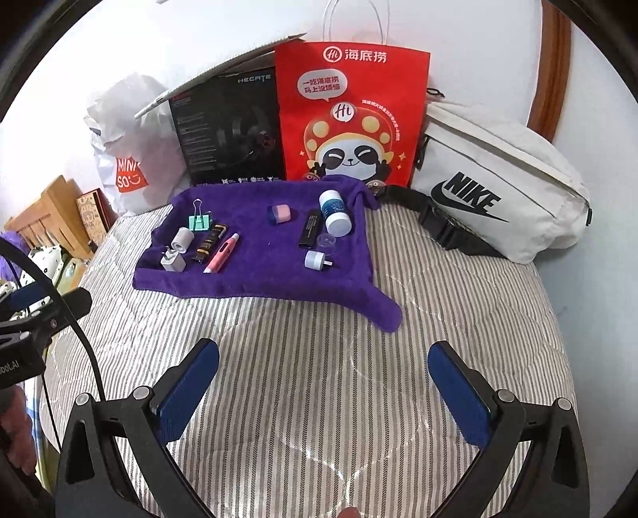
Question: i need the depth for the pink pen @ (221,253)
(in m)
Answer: 0.323 m.

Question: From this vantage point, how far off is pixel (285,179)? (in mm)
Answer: 442 mm.

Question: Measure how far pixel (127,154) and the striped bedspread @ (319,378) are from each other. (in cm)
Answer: 47.0 cm.

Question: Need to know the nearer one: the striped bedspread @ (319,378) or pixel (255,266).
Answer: The striped bedspread @ (319,378).

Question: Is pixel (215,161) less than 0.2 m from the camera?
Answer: No.

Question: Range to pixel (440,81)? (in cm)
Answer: 30.5 cm.

